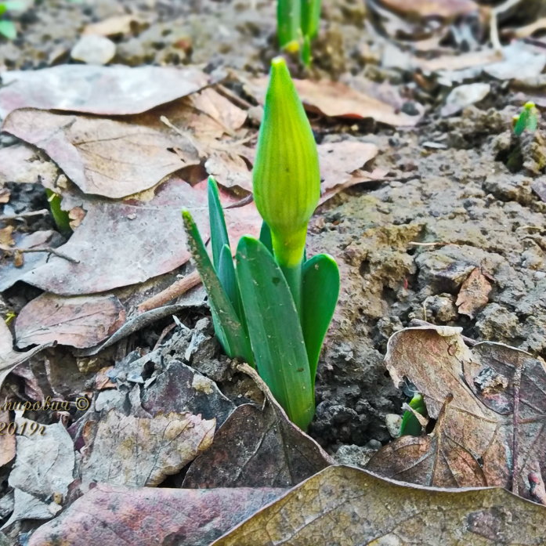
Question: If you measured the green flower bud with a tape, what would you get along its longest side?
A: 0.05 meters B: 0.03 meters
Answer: A

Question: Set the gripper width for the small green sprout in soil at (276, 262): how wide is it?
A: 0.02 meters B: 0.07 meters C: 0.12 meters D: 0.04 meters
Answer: D

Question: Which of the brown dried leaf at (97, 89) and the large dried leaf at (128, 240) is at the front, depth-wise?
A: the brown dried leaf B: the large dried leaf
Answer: B

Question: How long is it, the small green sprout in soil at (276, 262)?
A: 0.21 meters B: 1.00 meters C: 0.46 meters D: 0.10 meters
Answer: D

